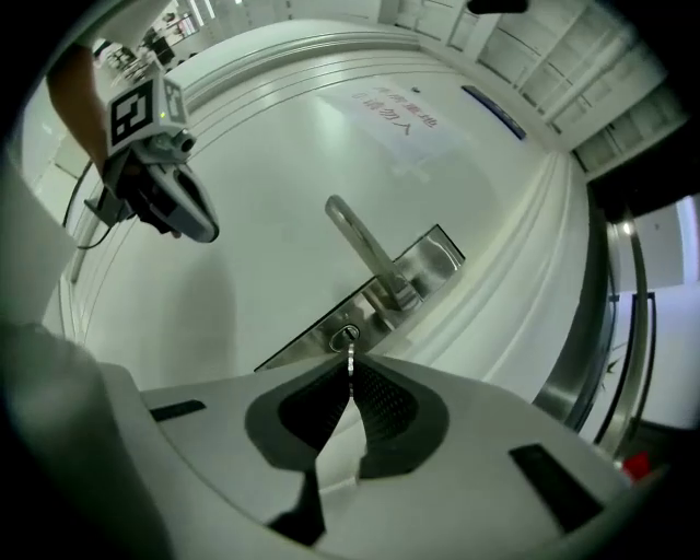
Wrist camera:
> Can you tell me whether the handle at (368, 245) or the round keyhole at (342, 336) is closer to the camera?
handle
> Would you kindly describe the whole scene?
This is a wide-angle view of a white door with metal hardware and a paper sign with red Chinese characters. Gripper jaws are in the foreground, and at the upper left an arm is beside another handheld device with a black-and-white square marker. White shelving or panelling is visible at the upper right.
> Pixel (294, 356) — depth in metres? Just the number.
0.187
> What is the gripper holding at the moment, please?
The gripper is holding a metal key between its dark jaws, with the key's tip at the lock.
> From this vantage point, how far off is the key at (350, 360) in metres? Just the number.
0.099
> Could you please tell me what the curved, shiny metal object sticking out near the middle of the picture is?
It is a metal door handle mounted on a long metal plate.
